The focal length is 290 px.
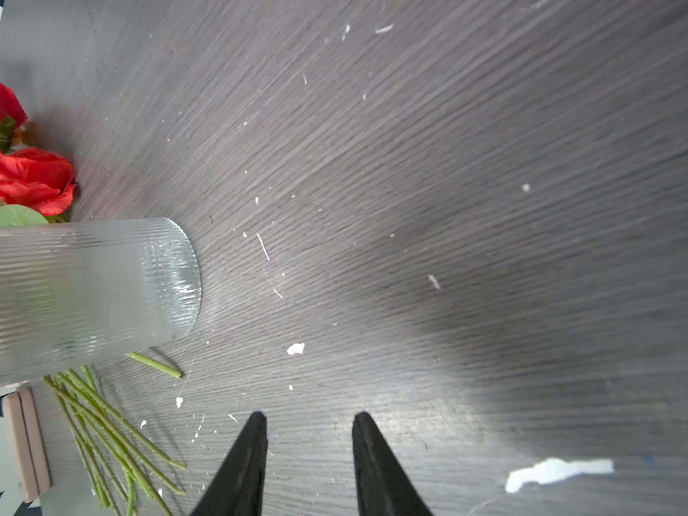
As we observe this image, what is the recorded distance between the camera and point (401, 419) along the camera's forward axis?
129 millimetres

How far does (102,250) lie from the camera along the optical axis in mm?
152

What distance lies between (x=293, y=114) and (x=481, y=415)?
146 mm

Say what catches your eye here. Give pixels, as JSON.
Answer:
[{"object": "clear ribbed vase", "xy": [51, 303]}]

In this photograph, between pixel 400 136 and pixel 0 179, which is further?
pixel 0 179

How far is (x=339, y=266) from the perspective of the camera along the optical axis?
13.7 cm

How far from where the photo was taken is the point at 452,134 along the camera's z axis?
10.9 centimetres

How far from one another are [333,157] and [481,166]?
6.1 cm

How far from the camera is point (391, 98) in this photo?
0.387 feet

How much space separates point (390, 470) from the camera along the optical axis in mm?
71

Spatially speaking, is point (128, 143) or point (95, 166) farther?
point (95, 166)

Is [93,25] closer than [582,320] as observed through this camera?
No

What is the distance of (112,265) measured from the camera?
153mm

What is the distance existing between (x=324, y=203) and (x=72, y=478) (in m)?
0.559

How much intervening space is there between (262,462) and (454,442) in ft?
0.248

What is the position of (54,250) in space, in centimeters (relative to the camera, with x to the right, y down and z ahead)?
(-15.0, -0.4, 13.6)

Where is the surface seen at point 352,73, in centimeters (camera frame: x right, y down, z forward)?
(0.3, -7.3, 12.4)

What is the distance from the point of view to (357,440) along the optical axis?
9.1 cm
